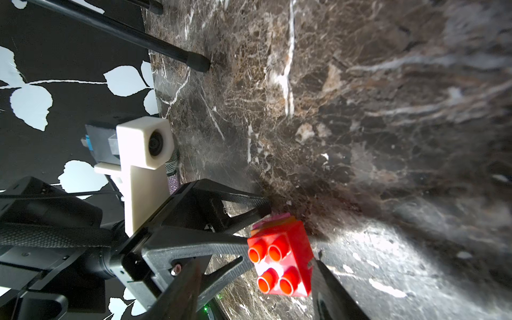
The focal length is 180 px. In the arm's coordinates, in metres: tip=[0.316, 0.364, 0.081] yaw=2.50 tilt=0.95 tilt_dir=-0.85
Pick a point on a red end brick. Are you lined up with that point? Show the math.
Red end brick: at (279, 263)
Spot straight below the gripper: (279, 251)
Gap right in the image ≈ 0.000 m
Gap up in the image ≈ -0.007 m
Image right, in the arm's axes = (cos(yaw), sin(yaw)) = (cos(2.50), sin(2.50)) = (-0.801, 0.598)
Image up, in the arm's axes = (-sin(yaw), cos(yaw)) = (-0.598, -0.801)
Move = gap right * image right + gap up * image up = 0.000 * (-0.801, 0.598) + (-0.007) * (-0.598, -0.801) = (0.004, 0.006) m
Target = tip + move = (0.316, 0.364) + (0.004, 0.006) = (0.320, 0.370) m
Distance to move = sqrt(0.004^2 + 0.006^2) = 0.007 m
Lined up (within 0.02 m)? 0.007 < 0.02, so yes
